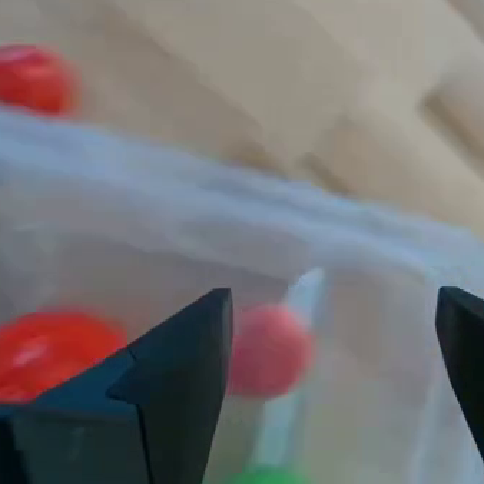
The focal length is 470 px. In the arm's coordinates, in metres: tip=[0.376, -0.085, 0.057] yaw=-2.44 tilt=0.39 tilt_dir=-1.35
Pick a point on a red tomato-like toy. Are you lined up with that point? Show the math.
Red tomato-like toy: pixel (53, 341)
Where the gripper would land: (288, 277)
Gap right in the picture: about -0.071 m
Gap up in the picture: about -0.012 m
Picture right, in the arm's axes = (cos(yaw), sin(yaw)) = (cos(-2.44), sin(-2.44)) = (-0.764, -0.645)
Picture up, in the arm's axes = (-sin(yaw), cos(yaw)) = (0.645, -0.764)
Move = gap right * picture right + gap up * picture up = -0.071 * (-0.764, -0.645) + (-0.012) * (0.645, -0.764) = (0.047, 0.055) m
Goal = tip + move = (0.376, -0.085) + (0.047, 0.055) = (0.423, -0.030) m
Distance to move = sqrt(0.047^2 + 0.055^2) = 0.072 m
Lined up (within 0.02 m)? 0.072 >= 0.02, so no
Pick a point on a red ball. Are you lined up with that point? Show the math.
Red ball: pixel (22, 76)
Where the gripper would land: (288, 277)
Gap right in the picture: about -0.084 m
Gap up in the picture: about 0.062 m
Picture right, in the arm's axes = (cos(yaw), sin(yaw)) = (cos(-2.44), sin(-2.44)) = (-0.764, -0.645)
Picture up, in the arm's axes = (-sin(yaw), cos(yaw)) = (0.645, -0.764)
Move = gap right * picture right + gap up * picture up = -0.084 * (-0.764, -0.645) + 0.062 * (0.645, -0.764) = (0.104, 0.007) m
Goal = tip + move = (0.376, -0.085) + (0.104, 0.007) = (0.480, -0.078) m
Distance to move = sqrt(0.104^2 + 0.007^2) = 0.104 m
Lined up (within 0.02 m)? 0.104 >= 0.02, so no
